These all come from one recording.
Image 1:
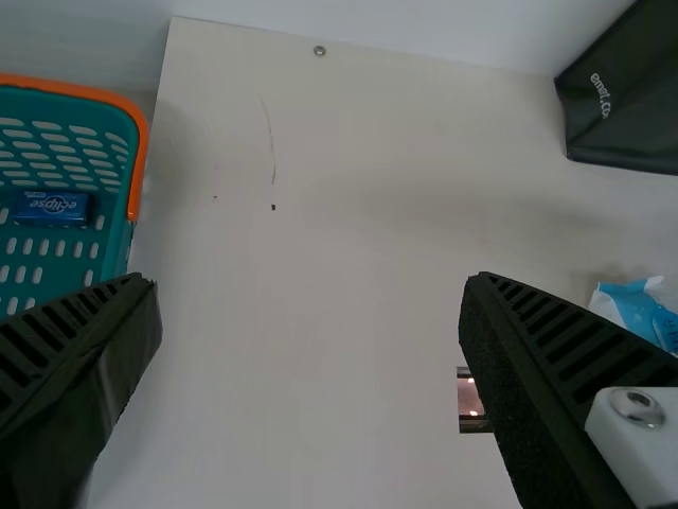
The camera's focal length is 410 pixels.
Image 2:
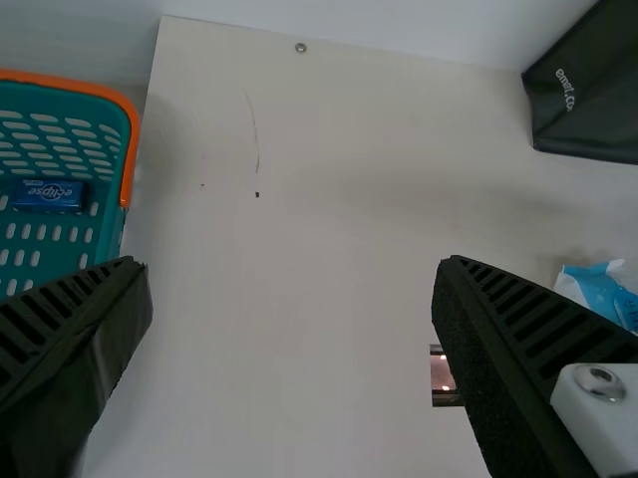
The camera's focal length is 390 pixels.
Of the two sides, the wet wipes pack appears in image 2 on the left.
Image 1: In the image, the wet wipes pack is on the left.
